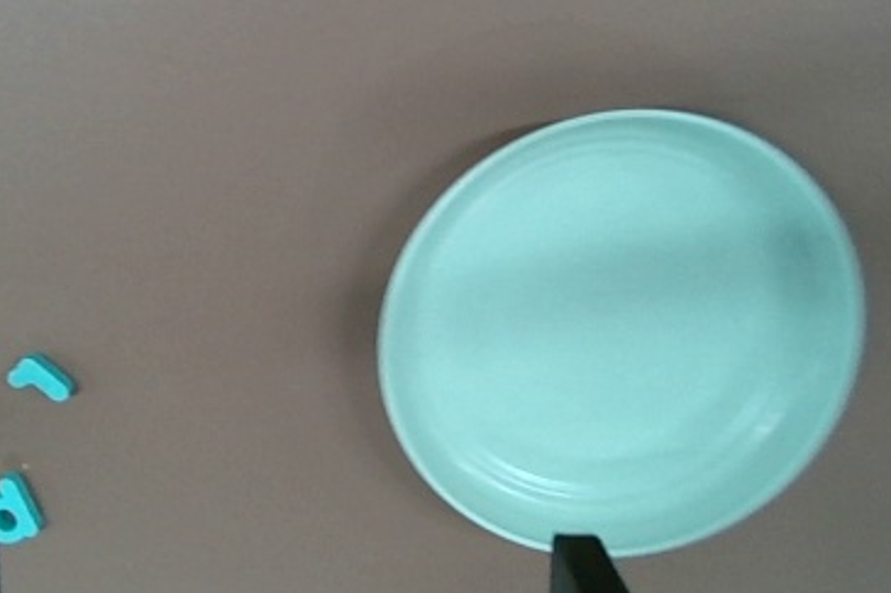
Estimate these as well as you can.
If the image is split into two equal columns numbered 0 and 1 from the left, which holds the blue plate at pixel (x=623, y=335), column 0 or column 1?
Column 1.

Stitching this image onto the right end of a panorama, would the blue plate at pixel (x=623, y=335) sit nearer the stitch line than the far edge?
No.

